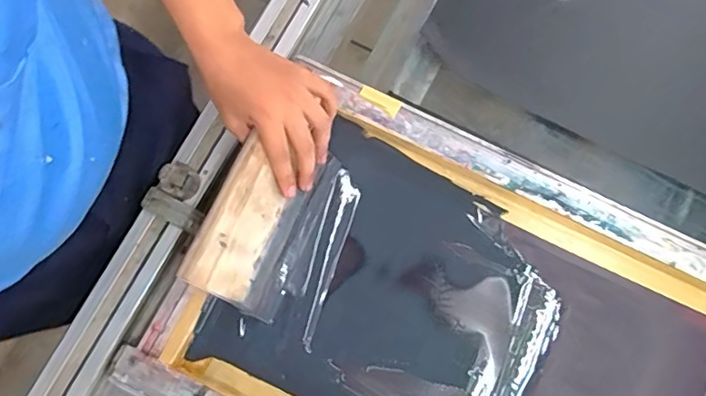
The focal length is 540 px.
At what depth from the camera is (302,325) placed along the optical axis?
0.566m

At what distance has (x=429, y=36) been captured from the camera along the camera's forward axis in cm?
63.9

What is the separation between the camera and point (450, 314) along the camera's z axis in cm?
56.8

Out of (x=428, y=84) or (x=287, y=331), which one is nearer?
(x=287, y=331)

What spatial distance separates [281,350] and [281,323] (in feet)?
0.090

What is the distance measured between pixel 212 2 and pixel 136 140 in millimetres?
173

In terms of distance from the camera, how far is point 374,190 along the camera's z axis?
1.966ft

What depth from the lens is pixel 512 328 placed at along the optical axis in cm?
56.1

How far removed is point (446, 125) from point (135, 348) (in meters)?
0.400

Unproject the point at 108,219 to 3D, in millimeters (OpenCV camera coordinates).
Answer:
(-244, 21, 546)

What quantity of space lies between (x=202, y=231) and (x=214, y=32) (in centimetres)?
17.0

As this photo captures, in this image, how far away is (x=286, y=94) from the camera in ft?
1.562

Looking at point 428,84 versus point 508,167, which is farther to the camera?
point 428,84

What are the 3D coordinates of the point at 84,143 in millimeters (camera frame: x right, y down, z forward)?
(-188, -38, 385)

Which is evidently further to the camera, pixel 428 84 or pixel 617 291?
pixel 428 84

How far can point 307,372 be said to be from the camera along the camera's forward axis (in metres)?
0.558

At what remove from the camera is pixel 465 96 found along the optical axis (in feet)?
2.080

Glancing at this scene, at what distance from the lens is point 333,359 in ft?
1.836

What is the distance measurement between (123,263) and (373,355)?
0.280m

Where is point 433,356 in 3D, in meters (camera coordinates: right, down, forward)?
(0.084, 0.165, 0.556)

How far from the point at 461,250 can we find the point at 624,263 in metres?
0.175
